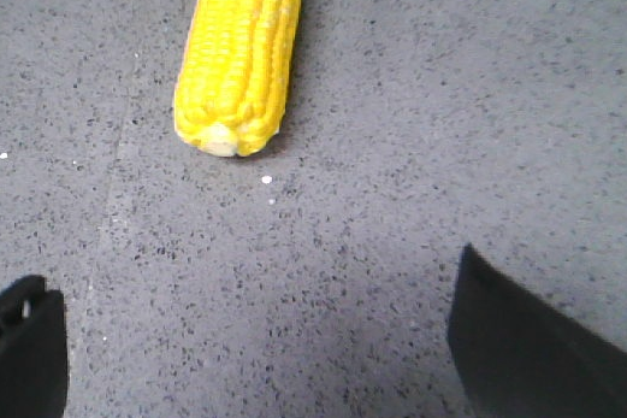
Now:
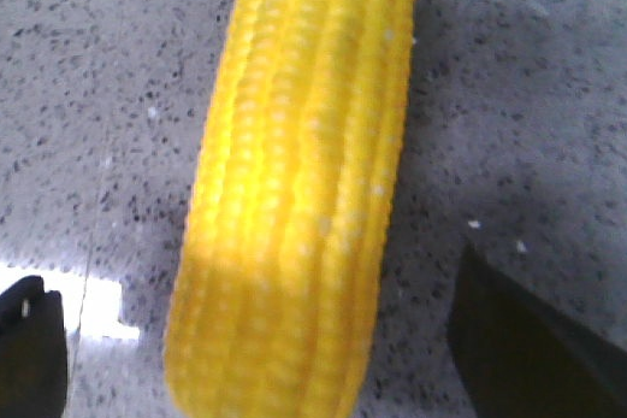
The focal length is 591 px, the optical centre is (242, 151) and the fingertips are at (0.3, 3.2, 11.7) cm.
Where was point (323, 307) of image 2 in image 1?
[255, 48]
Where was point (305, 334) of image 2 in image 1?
[247, 58]
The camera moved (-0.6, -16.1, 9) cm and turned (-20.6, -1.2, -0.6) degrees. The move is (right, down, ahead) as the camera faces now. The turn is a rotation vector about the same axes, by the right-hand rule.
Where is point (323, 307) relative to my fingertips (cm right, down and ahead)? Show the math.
Match in image 1: (255, 48)
Lens distortion: small
Corrected for the turn = (255, 48) rotated by (20.6, 1.2, 0.6) degrees = (273, -197)
Disparity in y = -197 − 307 = -504 px
Pixels from centre = -197 − 151 = -348 px
Depth = (focal length × move down − pixels from centre × move ahead) ÷ disparity = (591 × (-16.1) − (-348) × 9) ÷ (-504) = (-9515.1 − (-3132)) ÷ (-504) = -6383.1 ÷ (-504) = 12.7 cm
Right of the camera = (x − centre x) × depth ÷ focal length = (323 − 242) × 12.7 ÷ 591 = 1.7 cm
Down from the camera = (y − centre y) × depth ÷ focal length = (307 − 151) × 12.7 ÷ 591 = 3.4 cm
Offset = (right, down, depth) − fingertips = (1.7, 3.4, 12.7) − (0.3, 3.2, 11.7) = (1.4, 0.2, 1.0) cm
If I closed now, would that point be between the fingertips? maybe
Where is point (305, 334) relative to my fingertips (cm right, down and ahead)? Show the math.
Match in image 1: (247, 58)
Lens distortion: small
Corrected for the turn = (247, 58) rotated by (20.6, 1.2, 0.6) degrees = (263, -184)
Disparity in y = -184 − 334 = -518 px
Pixels from centre = -184 − 151 = -335 px
Depth = (focal length × move down − pixels from centre × move ahead) ÷ disparity = (591 × (-16.1) − (-335) × 9) ÷ (-518) = (-9515.1 − (-3015)) ÷ (-518) = -6500.1 ÷ (-518) = 12.5 cm
Right of the camera = (x − centre x) × depth ÷ focal length = (305 − 242) × 12.5 ÷ 591 = 1.3 cm
Down from the camera = (y − centre y) × depth ÷ focal length = (334 − 151) × 12.5 ÷ 591 = 3.9 cm
Offset = (right, down, depth) − fingertips = (1.3, 3.9, 12.5) − (0.3, 3.2, 11.7) = (1.0, 0.7, 0.8) cm
If I closed now, would that point be between the fingertips? maybe
